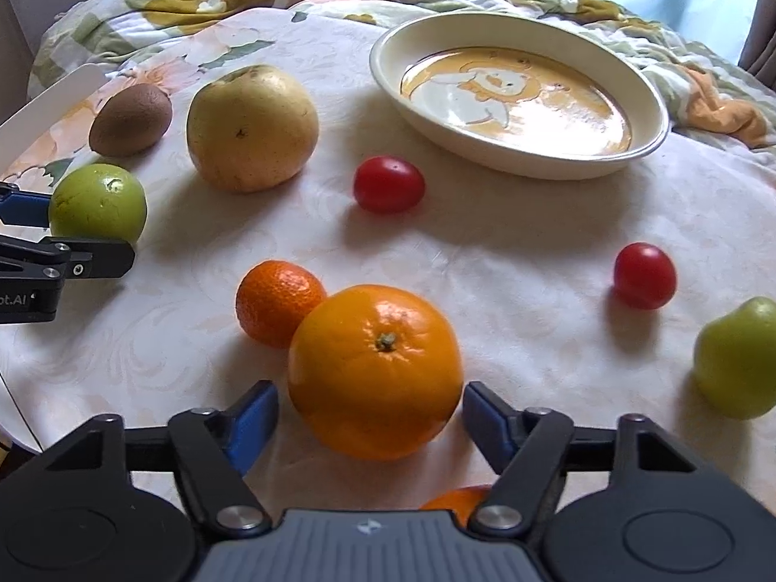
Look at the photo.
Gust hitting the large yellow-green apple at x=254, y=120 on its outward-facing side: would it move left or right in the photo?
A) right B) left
A
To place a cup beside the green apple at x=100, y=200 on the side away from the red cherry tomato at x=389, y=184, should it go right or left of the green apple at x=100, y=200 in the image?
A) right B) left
B
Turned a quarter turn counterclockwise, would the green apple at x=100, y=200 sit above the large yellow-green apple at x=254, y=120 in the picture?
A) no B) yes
A
